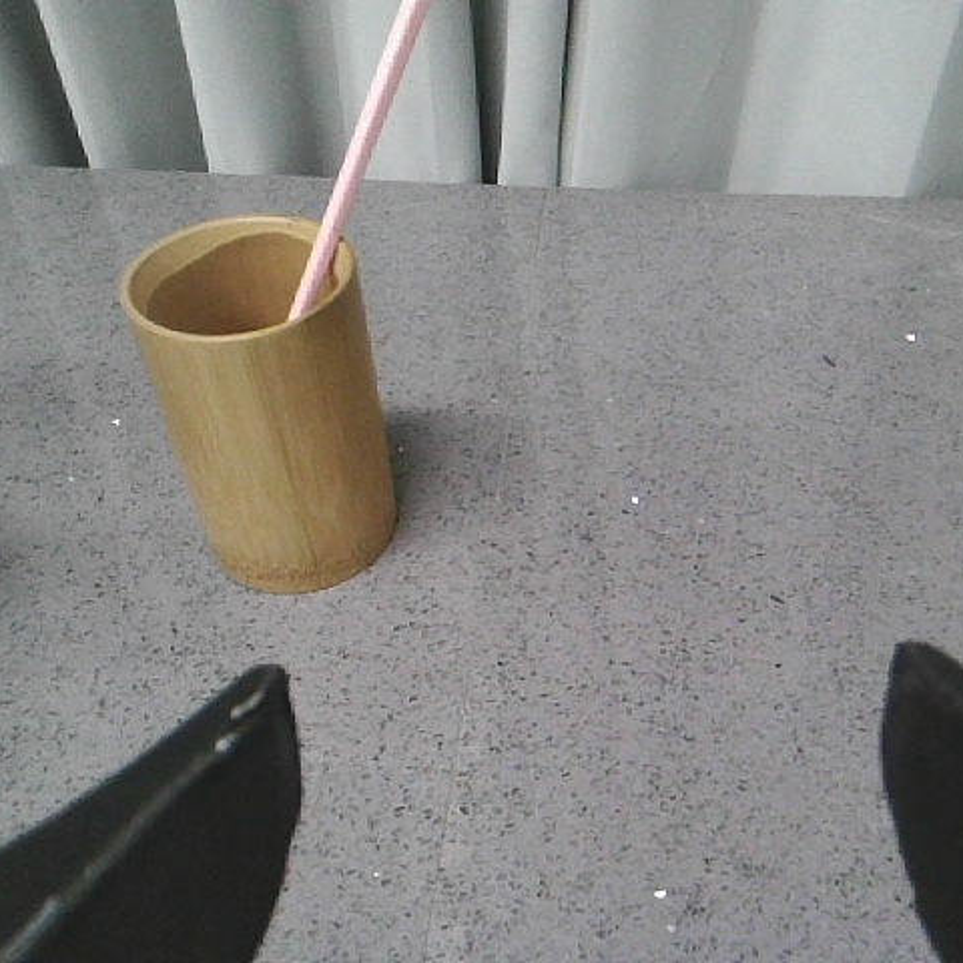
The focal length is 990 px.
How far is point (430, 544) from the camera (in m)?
0.43
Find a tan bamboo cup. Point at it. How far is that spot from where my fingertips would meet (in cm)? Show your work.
Where the fingertips would meet: pixel (608, 729), depth: about 11.7 cm
Tan bamboo cup: pixel (271, 402), depth: about 33.5 cm
Ahead = object depth - fingertip depth = 33.5 - 11.7 = 21.8 cm
Right of the fingertips: about -10.8 cm
Down from the fingertips: about -5.1 cm
Distance = sqrt(ahead^2 + right^2 + down^2) = sqrt(21.8^2 + (-10.8)^2 + (-5.1)^2) = 24.9 cm
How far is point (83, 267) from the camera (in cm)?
58.5
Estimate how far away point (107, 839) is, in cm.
7.7
